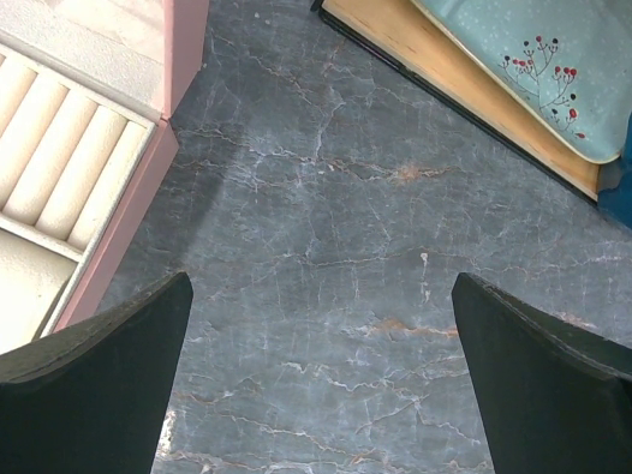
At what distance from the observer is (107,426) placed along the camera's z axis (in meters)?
0.097

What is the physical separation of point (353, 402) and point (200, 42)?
23.1 centimetres

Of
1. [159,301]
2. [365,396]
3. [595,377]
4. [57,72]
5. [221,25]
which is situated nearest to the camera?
[595,377]

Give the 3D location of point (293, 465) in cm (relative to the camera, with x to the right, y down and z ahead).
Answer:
(-1.4, 14.2, 29.7)

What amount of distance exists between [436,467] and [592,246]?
0.193 m

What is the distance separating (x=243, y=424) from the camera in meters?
0.289

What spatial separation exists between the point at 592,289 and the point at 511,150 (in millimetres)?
122

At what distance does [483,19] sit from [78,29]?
0.228 m

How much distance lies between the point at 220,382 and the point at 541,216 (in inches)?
9.59

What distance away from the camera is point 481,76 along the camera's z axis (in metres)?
0.296

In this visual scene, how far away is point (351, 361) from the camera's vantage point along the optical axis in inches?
11.89

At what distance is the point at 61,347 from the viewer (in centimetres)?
9.1

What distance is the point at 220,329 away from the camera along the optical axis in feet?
0.929

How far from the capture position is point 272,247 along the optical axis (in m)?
0.288

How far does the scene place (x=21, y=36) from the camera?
0.595 ft

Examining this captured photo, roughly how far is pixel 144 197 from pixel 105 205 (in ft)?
0.129

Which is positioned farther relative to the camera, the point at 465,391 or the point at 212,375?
the point at 465,391

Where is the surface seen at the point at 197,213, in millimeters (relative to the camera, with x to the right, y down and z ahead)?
(-69, -14, 278)

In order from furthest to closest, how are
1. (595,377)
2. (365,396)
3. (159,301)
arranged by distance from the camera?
1. (365,396)
2. (159,301)
3. (595,377)

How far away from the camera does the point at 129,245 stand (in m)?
0.269

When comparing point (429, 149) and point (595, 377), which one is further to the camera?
point (429, 149)

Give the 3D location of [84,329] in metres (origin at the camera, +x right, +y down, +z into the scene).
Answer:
(-0.049, 0.019, 0.100)

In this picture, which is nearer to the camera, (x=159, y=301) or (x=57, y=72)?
(x=159, y=301)
